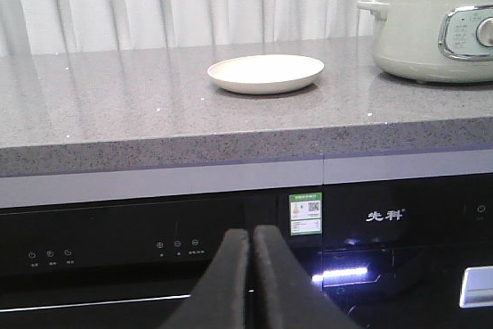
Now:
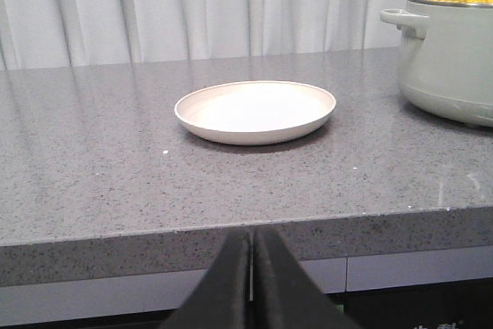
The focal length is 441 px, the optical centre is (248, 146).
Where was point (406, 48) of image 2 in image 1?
[376, 28]
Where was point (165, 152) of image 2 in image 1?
[202, 98]
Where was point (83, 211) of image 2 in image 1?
[153, 126]
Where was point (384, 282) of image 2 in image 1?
[348, 176]
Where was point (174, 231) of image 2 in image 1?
[213, 134]
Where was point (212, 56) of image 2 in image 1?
[232, 42]
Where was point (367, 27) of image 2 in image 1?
[361, 19]
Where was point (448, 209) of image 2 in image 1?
[386, 123]
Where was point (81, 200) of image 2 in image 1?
[150, 121]
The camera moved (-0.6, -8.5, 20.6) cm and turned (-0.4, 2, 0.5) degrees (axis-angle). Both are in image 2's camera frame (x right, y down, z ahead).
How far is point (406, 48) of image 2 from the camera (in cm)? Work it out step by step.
In image 1: (376, 28)
Lens distortion: small
Corrected for the turn = (376, 28) rotated by (0.4, -2, -0.5) degrees = (359, 25)
Disparity in x = 359 − 406 = -47 px
Pixels from centre = 359 − 248 = 111 px
Depth = (focal length × move right − pixels from centre × move ahead) ÷ disparity = (441 × (-0.6) − 111 × 20.6) ÷ (-47) = (-264.6 − 2286.6) ÷ (-47) = -2551.2 ÷ (-47) = 54.3 cm
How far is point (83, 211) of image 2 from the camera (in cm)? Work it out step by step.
In image 1: (153, 126)
Lens distortion: small
Corrected for the turn = (153, 126) rotated by (0.4, -2, -0.5) degrees = (137, 124)
Disparity in y = 124 − 211 = -87 px
Pixels from centre = 124 − 146 = -22 px
Depth = (focal length × move down − pixels from centre × move ahead) ÷ disparity = (441 × (-8.5) − (-22) × 20.6) ÷ (-87) = (-3748.5 − (-453.2)) ÷ (-87) = -3295.3 ÷ (-87) = 37.9 cm
